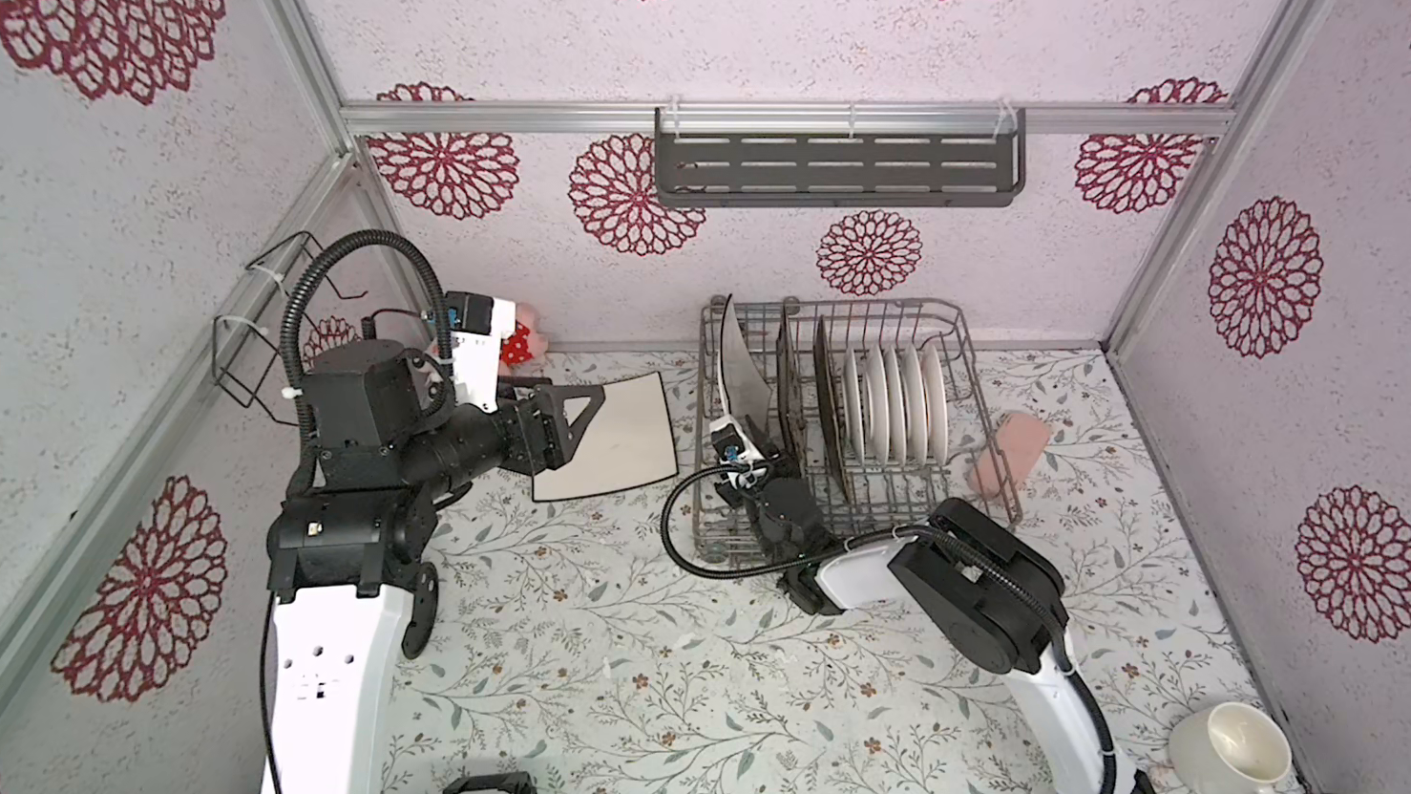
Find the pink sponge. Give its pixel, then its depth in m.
(1021, 438), 1.096 m
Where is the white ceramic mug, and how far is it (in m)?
(1234, 753), 0.816 m
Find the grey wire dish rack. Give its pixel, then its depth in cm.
(870, 463), 107.7 cm
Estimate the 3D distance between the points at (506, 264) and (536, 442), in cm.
67.0
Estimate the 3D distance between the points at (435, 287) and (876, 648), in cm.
67.2
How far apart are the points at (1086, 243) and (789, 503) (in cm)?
71.3
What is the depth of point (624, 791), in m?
0.80
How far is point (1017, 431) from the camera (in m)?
1.10
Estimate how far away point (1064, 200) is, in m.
1.08
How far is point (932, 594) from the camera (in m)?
0.58
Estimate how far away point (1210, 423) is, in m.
1.04
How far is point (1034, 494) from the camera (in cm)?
104.6
